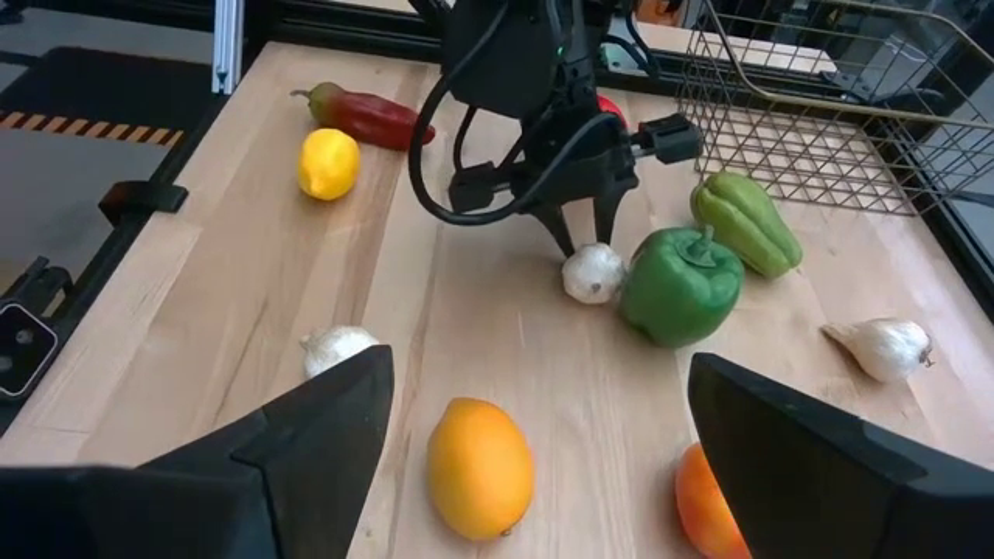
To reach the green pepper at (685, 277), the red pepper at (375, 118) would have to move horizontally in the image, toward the right.
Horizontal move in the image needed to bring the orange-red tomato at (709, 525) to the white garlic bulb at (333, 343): left.
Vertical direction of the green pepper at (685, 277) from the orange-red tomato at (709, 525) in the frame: up
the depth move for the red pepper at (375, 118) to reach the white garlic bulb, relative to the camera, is closer
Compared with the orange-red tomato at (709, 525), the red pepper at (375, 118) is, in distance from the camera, farther.
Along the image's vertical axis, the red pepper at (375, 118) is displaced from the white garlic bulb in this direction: up.
